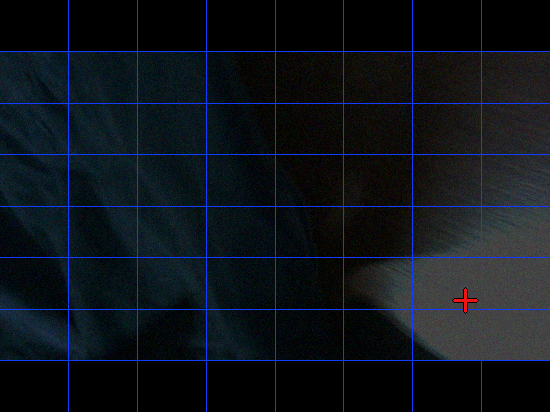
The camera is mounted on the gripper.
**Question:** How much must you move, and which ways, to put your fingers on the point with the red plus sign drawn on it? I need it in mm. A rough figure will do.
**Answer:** Right by 64 mm / up by 5 mm / back by 2 mm.

